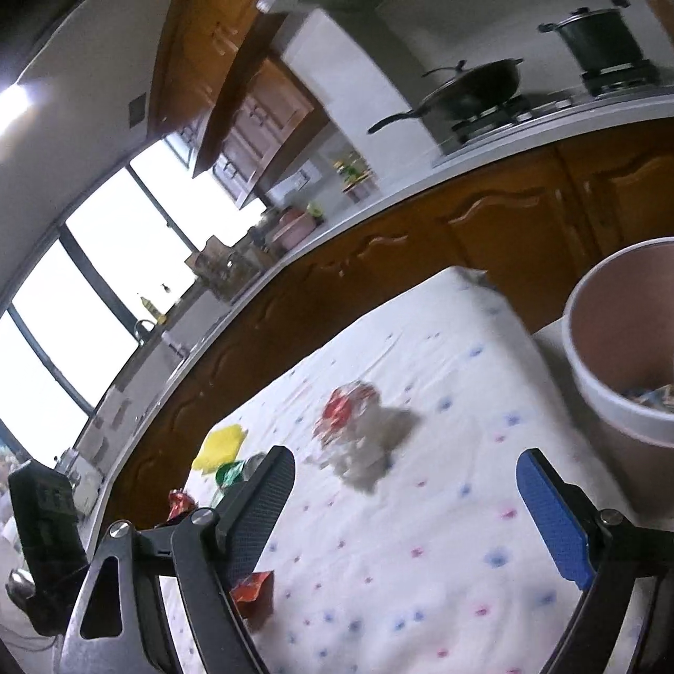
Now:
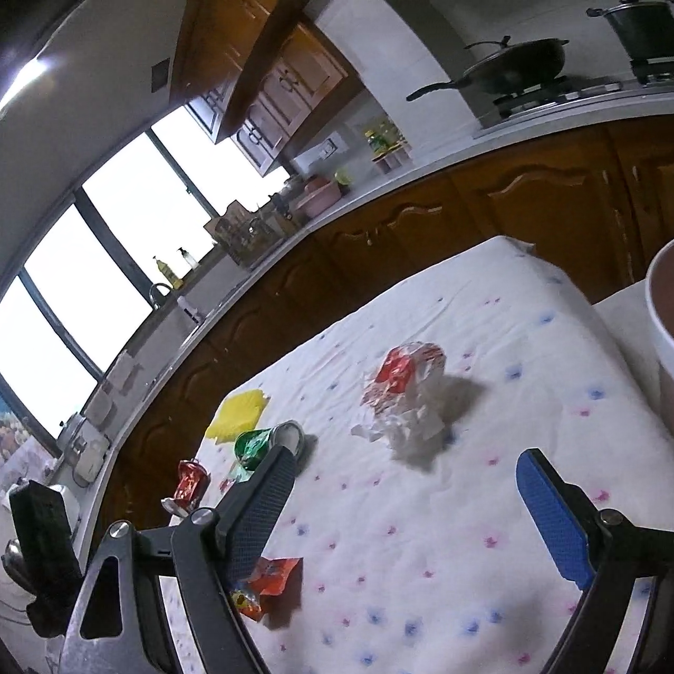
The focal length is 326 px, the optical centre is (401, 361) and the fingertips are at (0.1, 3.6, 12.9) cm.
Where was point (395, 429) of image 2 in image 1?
[338, 458]
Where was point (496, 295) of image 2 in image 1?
[436, 329]
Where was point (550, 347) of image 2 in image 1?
[477, 379]
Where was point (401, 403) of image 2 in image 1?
[343, 436]
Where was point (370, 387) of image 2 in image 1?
[319, 423]
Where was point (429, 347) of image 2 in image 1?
[363, 387]
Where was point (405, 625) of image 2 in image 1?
[351, 623]
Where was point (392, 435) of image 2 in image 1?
[336, 463]
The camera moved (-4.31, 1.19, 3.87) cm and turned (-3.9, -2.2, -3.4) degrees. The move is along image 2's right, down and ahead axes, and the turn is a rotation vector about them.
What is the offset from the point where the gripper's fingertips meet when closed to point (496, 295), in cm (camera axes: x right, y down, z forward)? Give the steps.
In image 1: (436, 329)
Lens distortion: too large to triangulate
Depth ≈ 33.9 cm
Right of the camera ≈ 10.3 cm
Down from the camera ≈ -7.3 cm
Offset = (right, down, depth) − fingertips = (10.3, -7.3, 33.9) − (0.1, 3.6, 12.9) = (10.2, -10.9, 21.0) cm
Would the fingertips close on that exact spot? no
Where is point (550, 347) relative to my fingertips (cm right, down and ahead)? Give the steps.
In image 1: (477, 379)
Lens distortion: too large to triangulate
Depth ≈ 24.9 cm
Right of the camera ≈ 12.3 cm
Down from the camera ≈ -1.2 cm
Offset = (right, down, depth) − fingertips = (12.3, -1.2, 24.9) − (0.1, 3.6, 12.9) = (12.2, -4.8, 12.0) cm
Would the fingertips close on that exact spot? no
